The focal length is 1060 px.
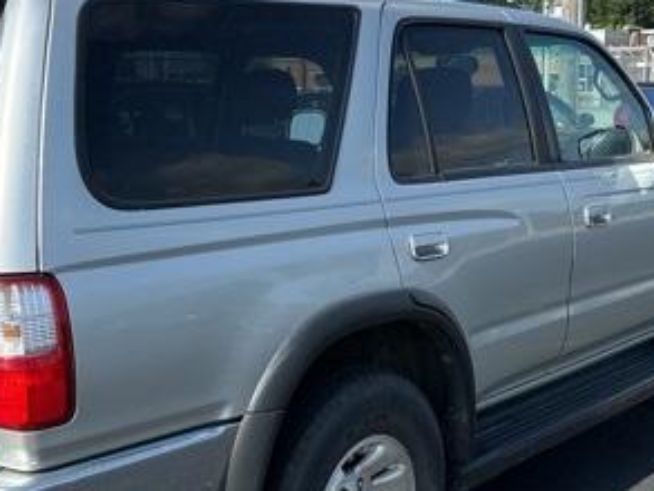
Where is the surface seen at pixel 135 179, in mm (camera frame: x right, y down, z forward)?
(-447, -154, 2455)

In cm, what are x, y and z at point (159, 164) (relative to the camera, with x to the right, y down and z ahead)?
(-40, -20, 253)

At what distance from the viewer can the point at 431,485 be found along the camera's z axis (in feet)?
10.8

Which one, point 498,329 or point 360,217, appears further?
point 498,329

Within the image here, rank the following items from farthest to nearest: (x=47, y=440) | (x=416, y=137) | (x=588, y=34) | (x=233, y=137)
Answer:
(x=588, y=34), (x=416, y=137), (x=233, y=137), (x=47, y=440)

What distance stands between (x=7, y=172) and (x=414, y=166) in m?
1.38

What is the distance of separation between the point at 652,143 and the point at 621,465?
1372 mm

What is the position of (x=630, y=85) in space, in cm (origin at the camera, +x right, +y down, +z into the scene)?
(125, -66, 467)

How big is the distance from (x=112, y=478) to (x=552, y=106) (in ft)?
7.84

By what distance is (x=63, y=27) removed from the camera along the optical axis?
237 centimetres

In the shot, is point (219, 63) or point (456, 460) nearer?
point (219, 63)

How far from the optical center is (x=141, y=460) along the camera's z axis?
240 centimetres

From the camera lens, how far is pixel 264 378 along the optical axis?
262cm

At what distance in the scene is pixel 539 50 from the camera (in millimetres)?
4106

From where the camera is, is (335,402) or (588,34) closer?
(335,402)

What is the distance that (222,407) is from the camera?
2.56 m

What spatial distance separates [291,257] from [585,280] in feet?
5.49

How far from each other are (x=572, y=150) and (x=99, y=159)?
2230mm

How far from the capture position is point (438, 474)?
131 inches

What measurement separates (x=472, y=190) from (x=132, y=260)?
1.40 m

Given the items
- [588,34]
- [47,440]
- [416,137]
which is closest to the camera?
[47,440]

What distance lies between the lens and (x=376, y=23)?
3.22 meters

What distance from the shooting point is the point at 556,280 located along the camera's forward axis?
383 centimetres
